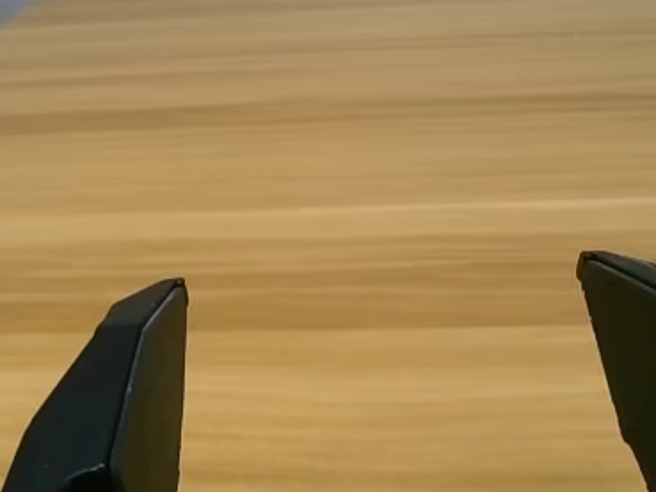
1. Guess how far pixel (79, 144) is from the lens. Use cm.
38 cm
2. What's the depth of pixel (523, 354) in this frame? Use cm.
23 cm
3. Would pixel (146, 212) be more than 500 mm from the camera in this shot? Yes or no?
No
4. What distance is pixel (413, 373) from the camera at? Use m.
0.22 m
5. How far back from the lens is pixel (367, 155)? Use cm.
35 cm
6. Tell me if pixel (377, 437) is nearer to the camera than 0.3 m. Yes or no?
Yes
